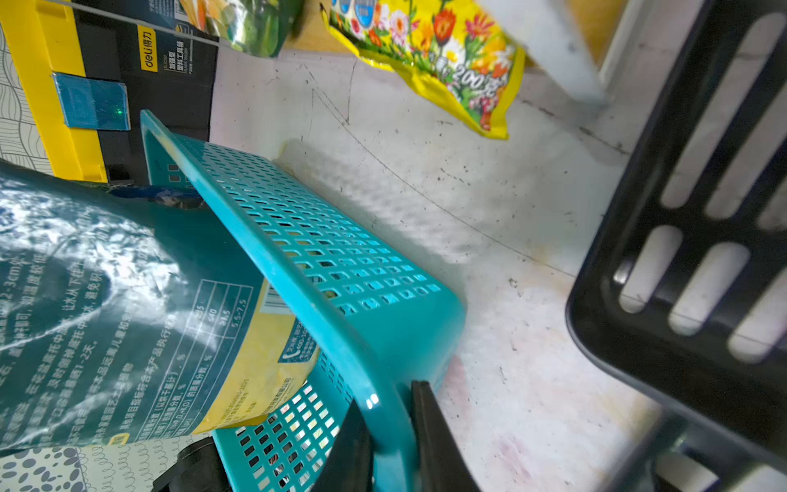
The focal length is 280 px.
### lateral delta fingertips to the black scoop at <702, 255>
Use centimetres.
Estimate: 11.0 centimetres to the right.

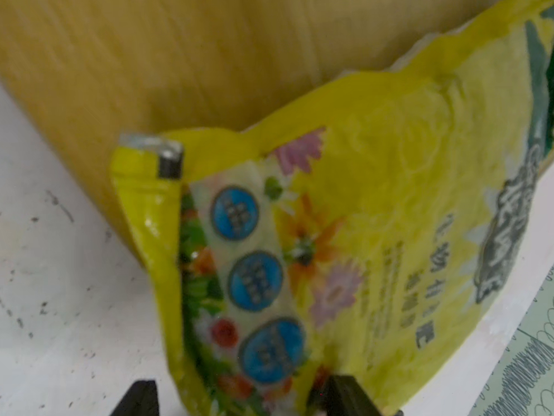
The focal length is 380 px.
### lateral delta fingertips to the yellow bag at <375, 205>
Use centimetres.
Estimate: 2.6 centimetres to the right.

